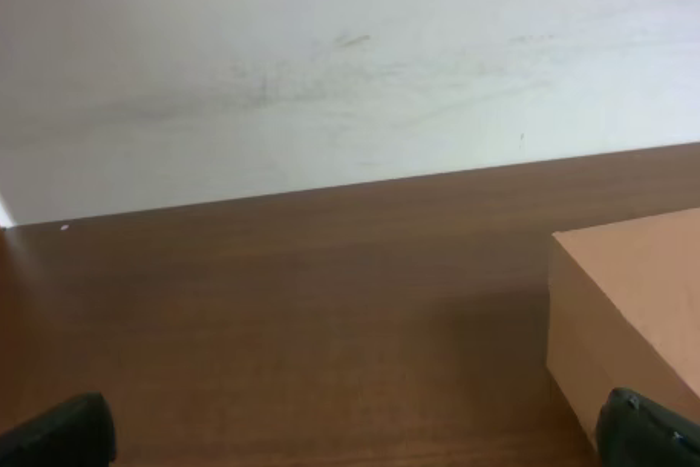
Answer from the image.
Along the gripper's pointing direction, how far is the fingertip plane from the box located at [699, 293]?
Around 108 mm.
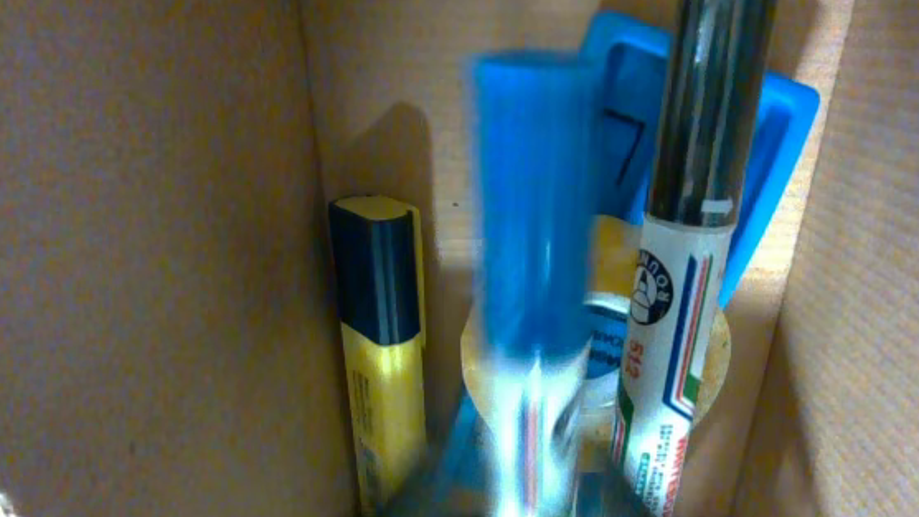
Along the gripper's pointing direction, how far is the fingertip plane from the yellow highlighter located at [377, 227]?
Around 49 mm.
